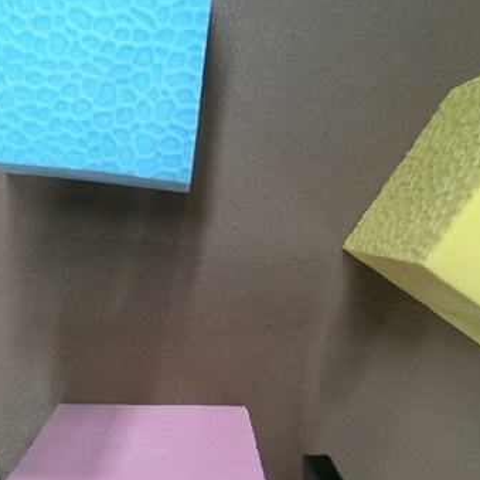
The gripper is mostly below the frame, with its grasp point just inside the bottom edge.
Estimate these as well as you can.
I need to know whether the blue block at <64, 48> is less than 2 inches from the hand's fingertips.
No

